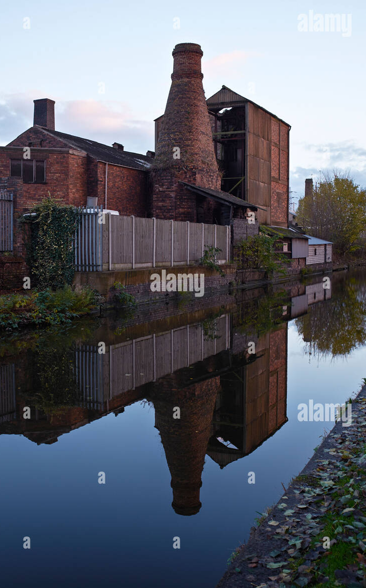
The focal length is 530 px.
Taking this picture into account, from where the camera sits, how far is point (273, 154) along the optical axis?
39140 millimetres

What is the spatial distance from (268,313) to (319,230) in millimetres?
43784

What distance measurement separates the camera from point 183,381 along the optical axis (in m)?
8.34

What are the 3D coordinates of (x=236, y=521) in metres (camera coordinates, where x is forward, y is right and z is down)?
(4.10, 0.42, 1.76)

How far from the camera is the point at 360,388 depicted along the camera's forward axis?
8.29 metres

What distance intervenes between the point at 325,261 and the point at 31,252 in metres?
38.3

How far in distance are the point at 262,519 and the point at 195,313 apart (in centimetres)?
1267

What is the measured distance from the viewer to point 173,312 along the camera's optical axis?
16.7 m

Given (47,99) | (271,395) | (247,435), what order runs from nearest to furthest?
(247,435) → (271,395) → (47,99)

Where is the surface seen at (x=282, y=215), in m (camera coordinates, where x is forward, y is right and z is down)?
(41.71, 7.72, -6.12)

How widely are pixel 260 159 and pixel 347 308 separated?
19.8 metres

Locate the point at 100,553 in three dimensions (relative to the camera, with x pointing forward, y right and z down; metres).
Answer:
(3.56, -0.56, 1.75)

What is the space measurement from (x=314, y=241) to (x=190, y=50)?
2283cm

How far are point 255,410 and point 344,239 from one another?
5441 cm

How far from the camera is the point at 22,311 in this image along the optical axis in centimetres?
1308

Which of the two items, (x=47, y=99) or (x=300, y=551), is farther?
(x=47, y=99)

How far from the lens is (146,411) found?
6906 mm

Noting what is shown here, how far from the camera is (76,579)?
3.27m

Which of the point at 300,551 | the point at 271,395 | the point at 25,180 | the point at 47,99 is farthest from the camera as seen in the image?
the point at 47,99

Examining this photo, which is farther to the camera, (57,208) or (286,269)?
(286,269)

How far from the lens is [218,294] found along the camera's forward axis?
23431 millimetres

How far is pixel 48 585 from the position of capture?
3.21m

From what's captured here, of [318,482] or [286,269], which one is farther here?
[286,269]
